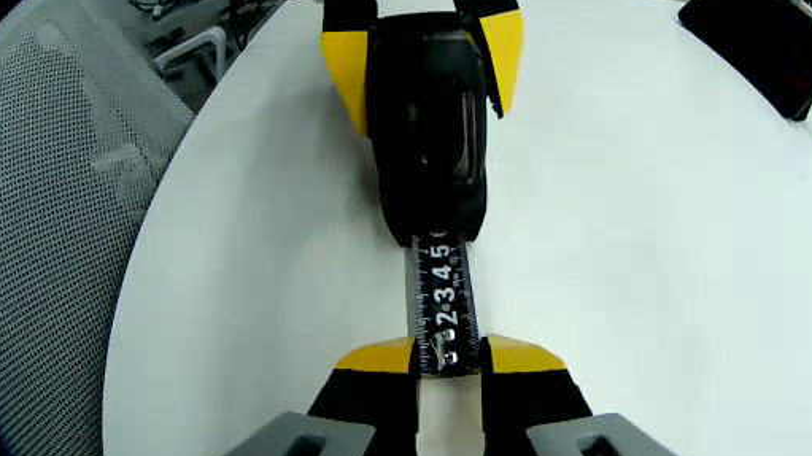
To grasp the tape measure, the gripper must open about 2 cm.
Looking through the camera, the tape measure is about 13 cm away.
